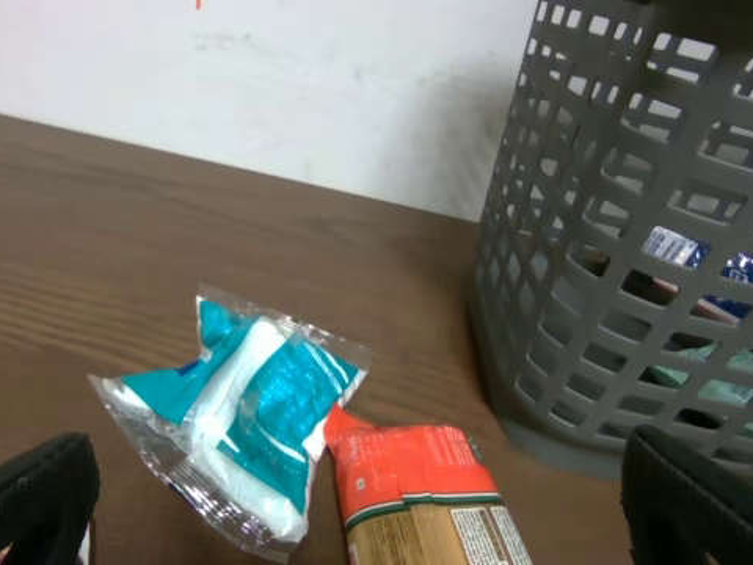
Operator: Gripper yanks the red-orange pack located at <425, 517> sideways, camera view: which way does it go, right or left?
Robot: Left.
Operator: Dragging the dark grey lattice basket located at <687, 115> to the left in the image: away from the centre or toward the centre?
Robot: Toward the centre.
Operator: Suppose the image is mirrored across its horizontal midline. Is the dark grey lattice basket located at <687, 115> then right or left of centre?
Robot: Right.
